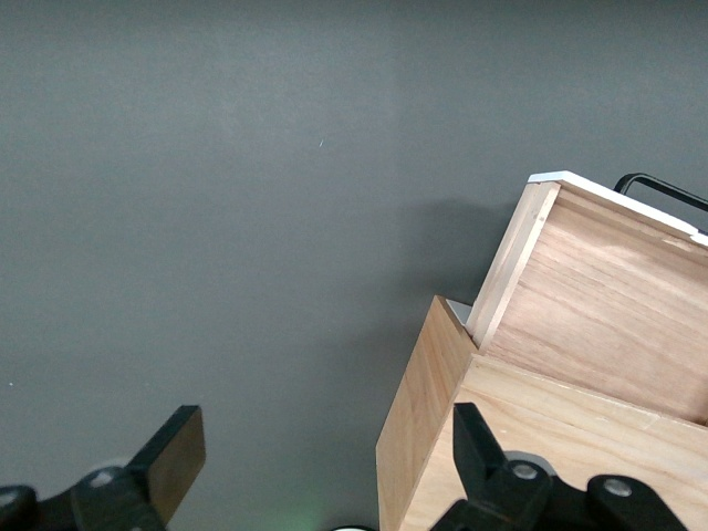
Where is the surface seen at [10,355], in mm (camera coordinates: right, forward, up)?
(-513, 629, -126)

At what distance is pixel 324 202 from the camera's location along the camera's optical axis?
0.57m

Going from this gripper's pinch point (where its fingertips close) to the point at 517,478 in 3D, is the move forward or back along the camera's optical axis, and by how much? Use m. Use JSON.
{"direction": "back", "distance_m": 0.061}

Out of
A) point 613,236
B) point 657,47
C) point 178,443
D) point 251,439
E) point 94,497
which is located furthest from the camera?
point 251,439

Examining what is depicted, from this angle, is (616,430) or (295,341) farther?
(295,341)

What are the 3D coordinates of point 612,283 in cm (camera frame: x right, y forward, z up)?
(28.1, 46.9, -1.5)

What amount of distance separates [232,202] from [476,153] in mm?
328

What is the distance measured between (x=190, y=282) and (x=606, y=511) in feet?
1.92

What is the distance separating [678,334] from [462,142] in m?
0.34

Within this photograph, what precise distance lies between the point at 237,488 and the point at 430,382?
0.40 metres

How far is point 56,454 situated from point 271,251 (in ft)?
1.57

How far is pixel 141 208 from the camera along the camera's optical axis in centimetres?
57.7

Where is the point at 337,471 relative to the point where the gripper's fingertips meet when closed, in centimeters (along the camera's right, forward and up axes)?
(-2.0, 50.3, -25.3)

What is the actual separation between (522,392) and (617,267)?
0.617ft

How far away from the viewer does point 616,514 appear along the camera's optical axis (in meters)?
0.09

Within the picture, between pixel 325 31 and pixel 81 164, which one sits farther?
pixel 81 164

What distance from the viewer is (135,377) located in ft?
2.08

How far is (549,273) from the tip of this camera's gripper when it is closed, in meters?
0.38

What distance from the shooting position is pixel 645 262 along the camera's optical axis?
46.4cm

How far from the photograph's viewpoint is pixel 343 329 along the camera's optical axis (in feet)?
2.01

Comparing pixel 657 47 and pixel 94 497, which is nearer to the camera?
pixel 94 497

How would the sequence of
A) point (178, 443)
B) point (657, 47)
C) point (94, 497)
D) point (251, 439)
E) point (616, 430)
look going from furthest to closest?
point (251, 439) > point (657, 47) > point (616, 430) > point (178, 443) > point (94, 497)

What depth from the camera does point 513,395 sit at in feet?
1.31

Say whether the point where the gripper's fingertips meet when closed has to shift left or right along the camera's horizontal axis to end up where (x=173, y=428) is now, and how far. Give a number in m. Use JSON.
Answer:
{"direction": "left", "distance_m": 0.047}

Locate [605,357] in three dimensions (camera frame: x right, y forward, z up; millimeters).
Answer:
(281, 482, -99)

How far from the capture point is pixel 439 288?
598 millimetres

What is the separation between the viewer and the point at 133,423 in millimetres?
652
